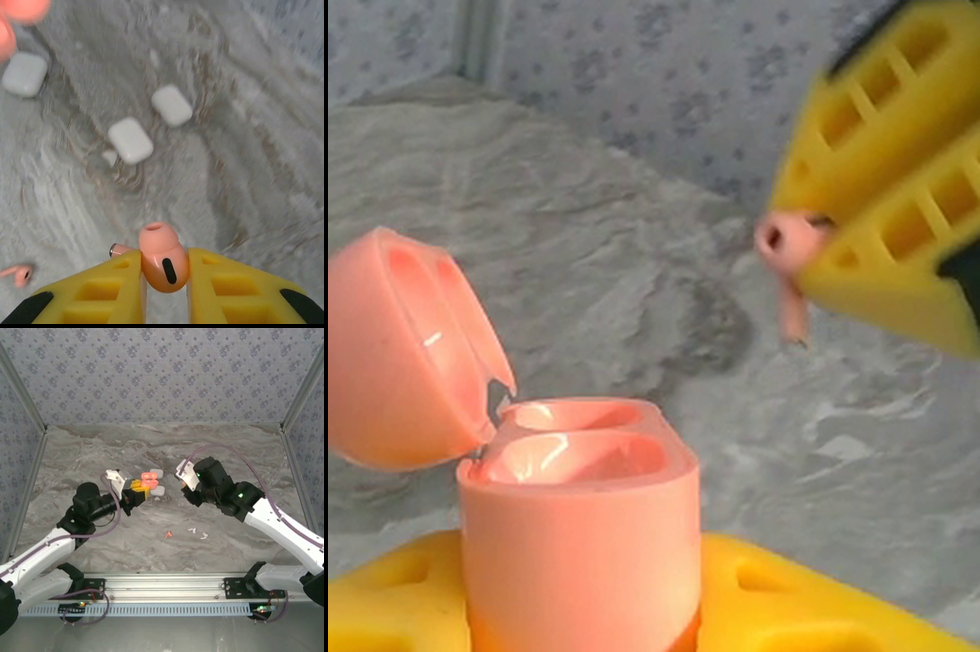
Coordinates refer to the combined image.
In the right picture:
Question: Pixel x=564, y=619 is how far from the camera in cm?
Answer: 7.0 centimetres.

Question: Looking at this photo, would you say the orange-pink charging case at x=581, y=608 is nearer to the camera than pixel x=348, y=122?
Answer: Yes.

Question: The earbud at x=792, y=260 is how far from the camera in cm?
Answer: 16.7 centimetres.

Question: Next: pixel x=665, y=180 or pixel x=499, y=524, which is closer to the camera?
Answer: Pixel x=499, y=524.

